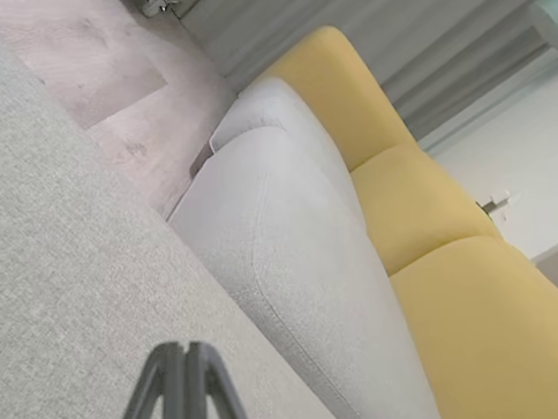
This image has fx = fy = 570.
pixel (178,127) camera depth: 2.06 m
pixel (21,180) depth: 0.26 m
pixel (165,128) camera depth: 1.92 m
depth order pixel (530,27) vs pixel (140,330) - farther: pixel (530,27)
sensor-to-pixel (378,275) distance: 1.35 m
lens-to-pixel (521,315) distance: 1.27 m
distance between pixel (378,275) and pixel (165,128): 0.93 m
